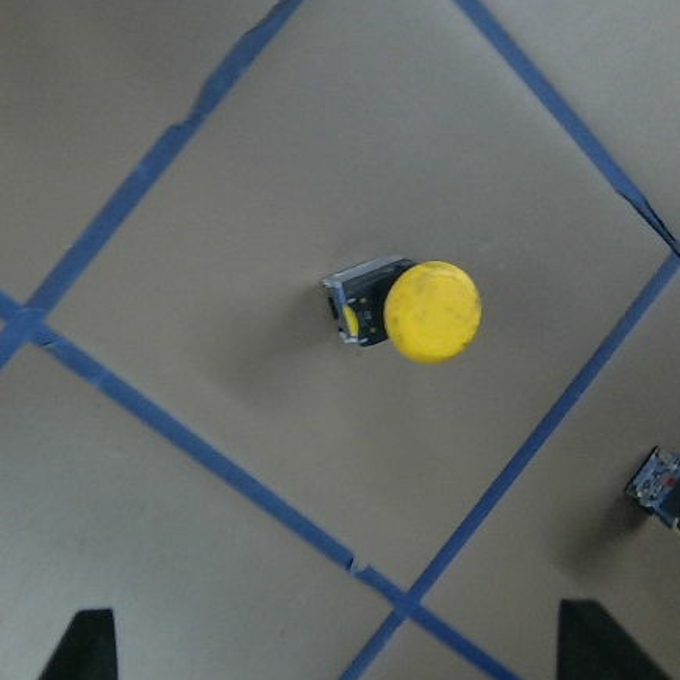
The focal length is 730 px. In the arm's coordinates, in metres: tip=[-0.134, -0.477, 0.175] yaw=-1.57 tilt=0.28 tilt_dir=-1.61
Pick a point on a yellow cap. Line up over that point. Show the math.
Yellow cap: pixel (433, 302)
Spot straight below the gripper: (197, 441)
Gap right in the image ≈ 0.081 m
Gap up in the image ≈ 0.063 m
Image right, in the arm's axes = (cos(yaw), sin(yaw)) = (cos(-1.57), sin(-1.57)) = (0.001, -1.000)
Image up, in the arm's axes = (-sin(yaw), cos(yaw)) = (1.000, 0.001)
Move = gap right · image right + gap up · image up = 0.081 · (0.001, -1.000) + 0.063 · (1.000, 0.001) = (0.063, -0.081) m
Target = tip + move = (-0.134, -0.477) + (0.063, -0.081) = (-0.071, -0.558) m
Length of the move = √(0.063² + (-0.081)²) = 0.103 m
Lined up before moving (within 0.02 m)? 0.103 ≥ 0.02, so no
